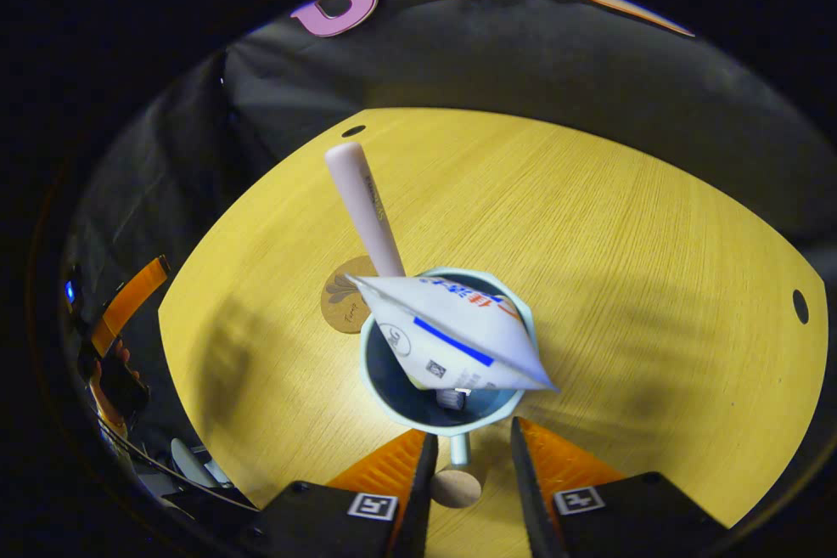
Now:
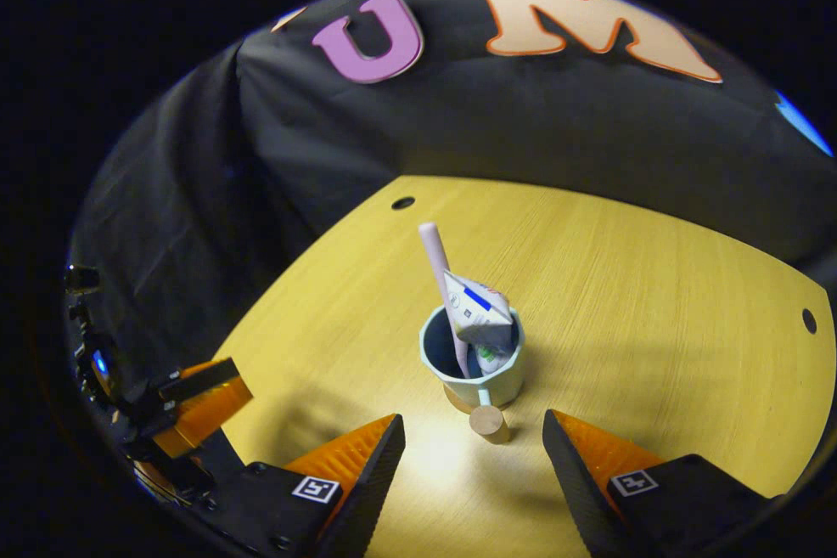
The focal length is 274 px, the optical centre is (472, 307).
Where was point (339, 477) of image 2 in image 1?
on the gripper
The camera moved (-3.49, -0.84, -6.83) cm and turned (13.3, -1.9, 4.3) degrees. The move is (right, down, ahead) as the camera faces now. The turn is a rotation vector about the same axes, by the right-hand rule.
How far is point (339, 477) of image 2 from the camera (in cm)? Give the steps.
In image 1: it moves with the camera, so can't triangulate
Estimated depth ≈ 7.5 cm
